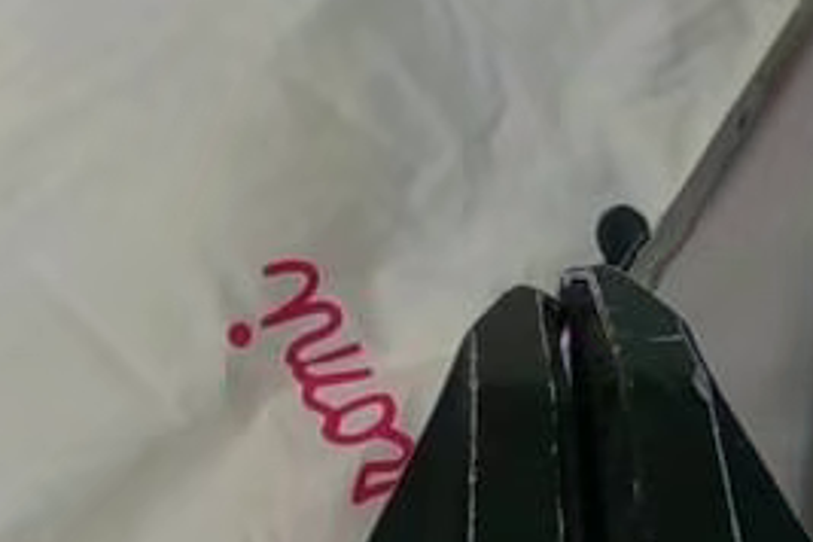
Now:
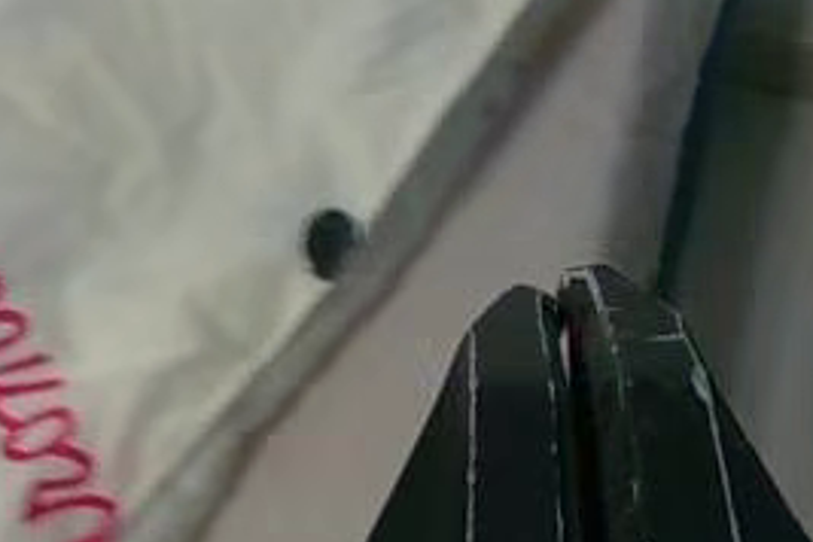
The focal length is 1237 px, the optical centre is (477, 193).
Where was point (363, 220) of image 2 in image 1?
[653, 215]
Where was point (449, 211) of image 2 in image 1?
[693, 221]
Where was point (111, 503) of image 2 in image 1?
hidden
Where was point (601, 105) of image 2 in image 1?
out of view
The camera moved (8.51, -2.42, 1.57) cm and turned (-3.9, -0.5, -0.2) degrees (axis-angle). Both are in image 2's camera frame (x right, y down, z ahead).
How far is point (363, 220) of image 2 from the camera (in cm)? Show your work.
Match in image 1: (653, 215)
Lens distortion: small
Corrected for the turn = (653, 215) rotated by (3.9, 0.5, 0.2) degrees = (664, 131)
Parallax in x = 664 - 363 = 301 px
Pixels from centre = 664 - 477 = 187 px
Depth = (focal length · move right - pixels from centre · move ahead) / parallax = (1237 · 8.51 - 187 · 1.57) / 301 = (10526.87 - 293.59) / 301 = 10233.28 / 301 = 34.0 cm
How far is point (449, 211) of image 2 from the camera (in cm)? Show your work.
Match in image 1: (693, 221)
Lens distortion: small
Corrected for the turn = (693, 221) rotated by (3.9, 0.5, 0.2) degrees = (704, 138)
Parallax in x = 704 - 449 = 255 px
Pixels from centre = 704 - 477 = 227 px
Depth = (focal length · move right - pixels from centre · move ahead) / parallax = (1237 · 8.51 - 227 · 1.57) / 255 = (10526.87 - 356.39) / 255 = 10170.48 / 255 = 39.9 cm
